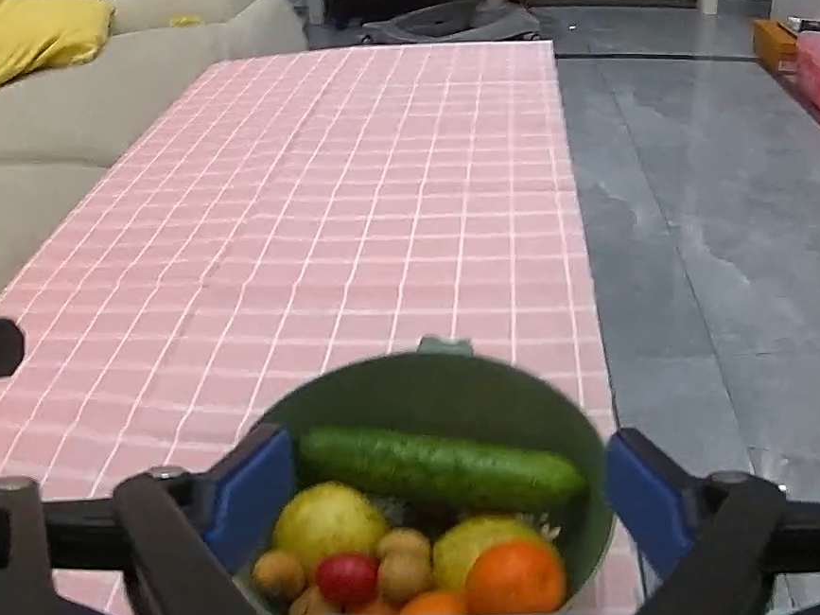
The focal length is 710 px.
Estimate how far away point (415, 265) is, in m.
0.635
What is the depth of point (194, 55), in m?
1.299
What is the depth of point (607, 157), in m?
1.716
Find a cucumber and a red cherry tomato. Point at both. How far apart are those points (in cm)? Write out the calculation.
Cucumber: at (458, 472), depth ≈ 34.8 cm
Red cherry tomato: at (347, 579), depth ≈ 30.9 cm
Difference in the image plane ≈ 6.8 cm
Depth difference = 34.8 - 30.9 = 3.9 cm
Straight-line distance = √(difference in the image plane² + depth difference²) = √(6.8² + 3.9²) = 7.8 cm
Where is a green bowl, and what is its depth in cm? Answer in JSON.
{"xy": [431, 392], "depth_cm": 41.1}
